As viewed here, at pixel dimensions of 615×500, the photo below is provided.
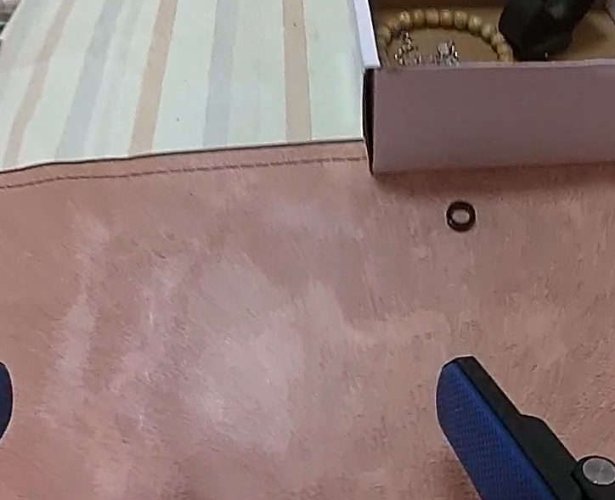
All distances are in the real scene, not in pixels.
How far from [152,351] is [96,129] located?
0.441 ft

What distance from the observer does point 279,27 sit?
0.946 feet

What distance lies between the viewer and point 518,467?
0.260ft

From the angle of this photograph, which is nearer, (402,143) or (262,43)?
(402,143)

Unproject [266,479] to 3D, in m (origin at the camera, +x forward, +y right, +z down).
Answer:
(0.187, -0.013, 0.088)

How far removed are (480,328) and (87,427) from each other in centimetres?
16.8

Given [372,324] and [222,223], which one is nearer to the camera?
[372,324]

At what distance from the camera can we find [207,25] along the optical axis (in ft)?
0.970

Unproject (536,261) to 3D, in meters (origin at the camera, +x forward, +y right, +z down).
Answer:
(0.215, 0.102, 0.006)

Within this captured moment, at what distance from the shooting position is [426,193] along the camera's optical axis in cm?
23.4

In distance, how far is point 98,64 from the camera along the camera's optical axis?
0.956ft

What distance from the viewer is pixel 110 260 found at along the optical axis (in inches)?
9.15

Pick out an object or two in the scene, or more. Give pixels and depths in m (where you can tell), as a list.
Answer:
- wooden bead bracelet [437, 30]
- striped cloth [183, 48]: 0.288 m
- white cardboard box [541, 120]: 0.201 m

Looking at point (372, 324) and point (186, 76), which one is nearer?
point (372, 324)

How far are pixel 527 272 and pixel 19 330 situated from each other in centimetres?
23.4

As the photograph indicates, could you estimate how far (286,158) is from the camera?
0.248m

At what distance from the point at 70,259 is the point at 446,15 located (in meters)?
0.241

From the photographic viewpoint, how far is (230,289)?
0.729 feet
